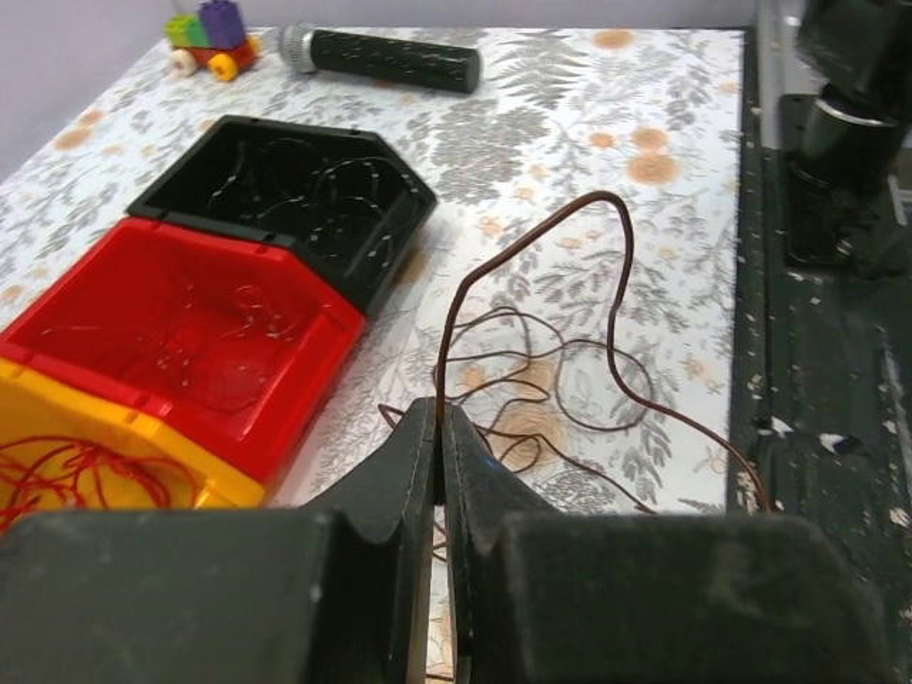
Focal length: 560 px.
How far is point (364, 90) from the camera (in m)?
0.584
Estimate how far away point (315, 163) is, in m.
0.421
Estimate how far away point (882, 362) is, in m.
0.326
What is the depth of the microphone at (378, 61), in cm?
54.5
